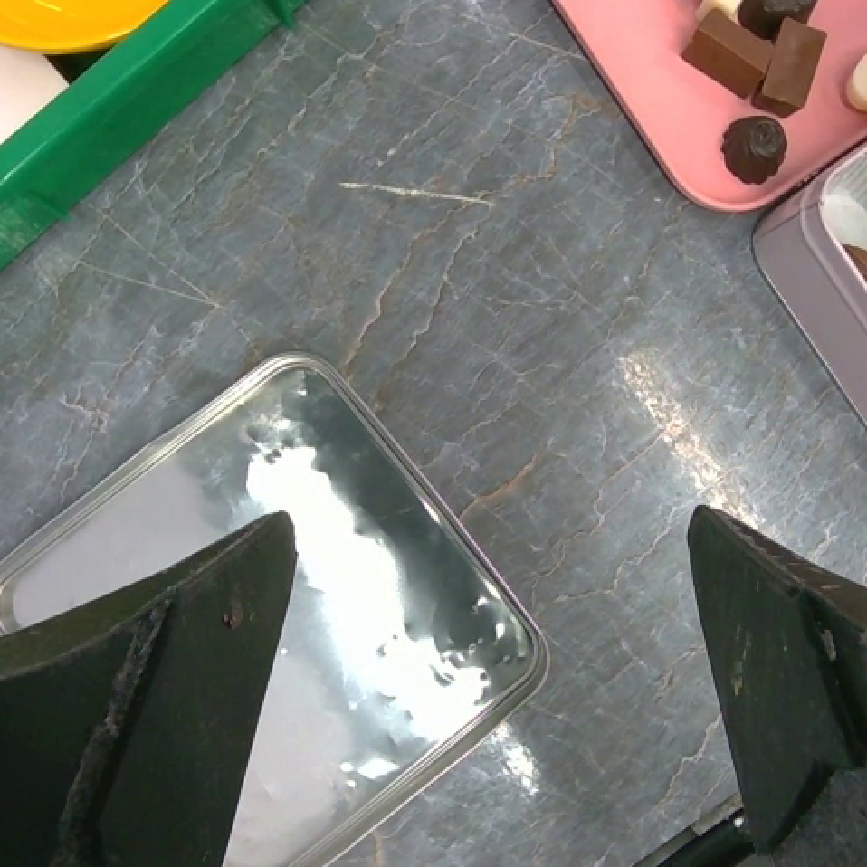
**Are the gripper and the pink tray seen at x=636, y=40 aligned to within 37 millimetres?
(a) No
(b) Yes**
(a) No

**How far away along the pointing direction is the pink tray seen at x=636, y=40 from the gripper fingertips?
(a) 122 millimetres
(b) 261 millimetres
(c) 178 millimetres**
(b) 261 millimetres

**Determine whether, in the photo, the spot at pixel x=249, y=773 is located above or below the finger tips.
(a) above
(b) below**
(b) below

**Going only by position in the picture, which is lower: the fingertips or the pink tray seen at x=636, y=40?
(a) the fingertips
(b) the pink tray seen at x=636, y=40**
(a) the fingertips

